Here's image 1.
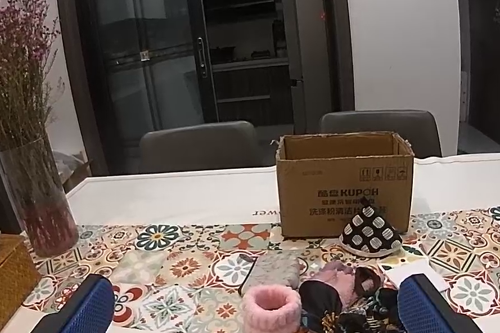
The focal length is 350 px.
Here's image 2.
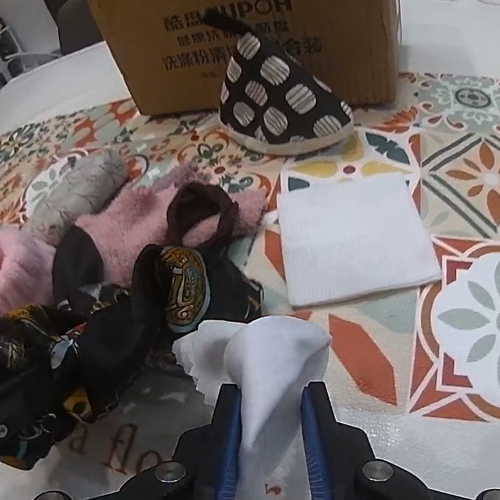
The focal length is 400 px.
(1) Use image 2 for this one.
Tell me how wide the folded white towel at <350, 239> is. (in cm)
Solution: roughly 7.7 centimeters
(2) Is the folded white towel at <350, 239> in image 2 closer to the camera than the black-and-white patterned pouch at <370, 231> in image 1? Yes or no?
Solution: yes
